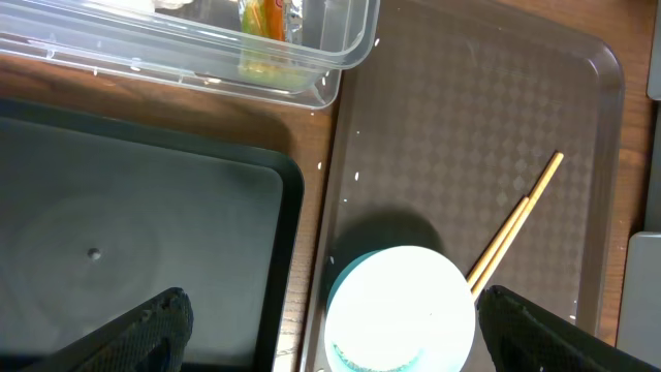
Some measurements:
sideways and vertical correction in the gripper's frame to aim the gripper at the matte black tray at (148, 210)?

13.5 cm to the left, then 5.1 cm down

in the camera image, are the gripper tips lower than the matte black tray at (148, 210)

yep

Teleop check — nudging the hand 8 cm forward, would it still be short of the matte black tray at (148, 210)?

yep

